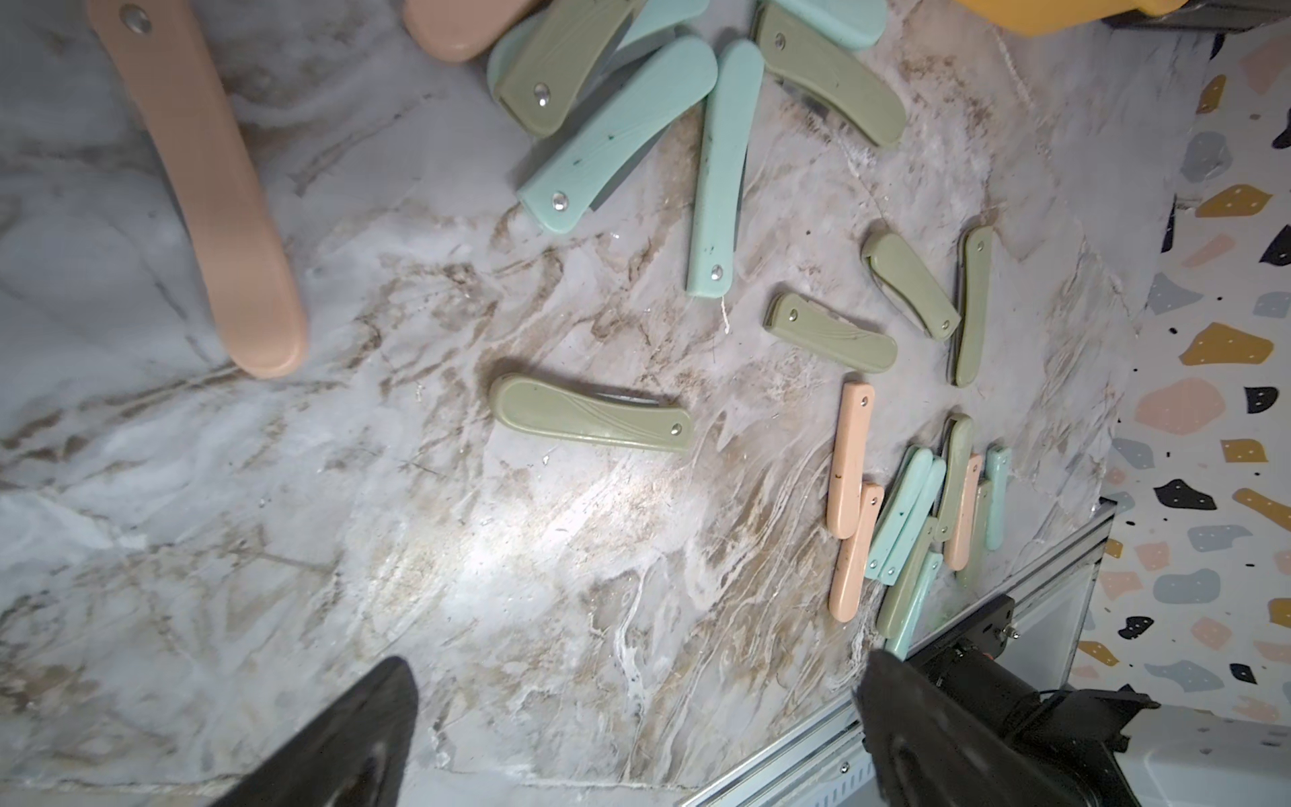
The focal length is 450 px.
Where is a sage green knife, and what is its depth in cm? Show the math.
Pixel: (591, 415)
Edges: (488, 397), (692, 430)
Size in the image = √((692 - 488)² + (430 - 397)²) = 207 px
Real size ≈ 9.8 cm
Depth = focal length × real size / size in the image = 450 × 9.8 / 207 = 21.3 cm
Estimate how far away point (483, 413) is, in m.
0.188
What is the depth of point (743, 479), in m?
0.261
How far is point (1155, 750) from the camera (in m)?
0.288
